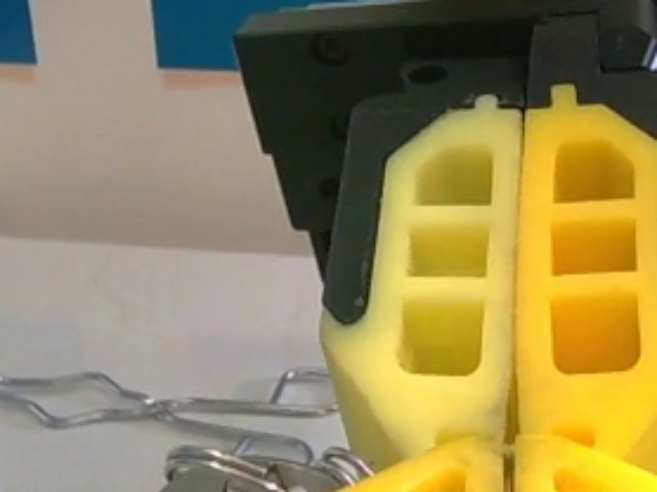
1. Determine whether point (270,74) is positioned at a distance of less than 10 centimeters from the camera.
nope
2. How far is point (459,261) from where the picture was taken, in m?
0.121 meters
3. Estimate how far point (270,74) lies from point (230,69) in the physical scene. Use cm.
64.3 centimeters
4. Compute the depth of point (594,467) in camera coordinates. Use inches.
3.3 inches
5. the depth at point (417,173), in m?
0.126 meters
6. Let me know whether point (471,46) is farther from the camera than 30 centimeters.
nope
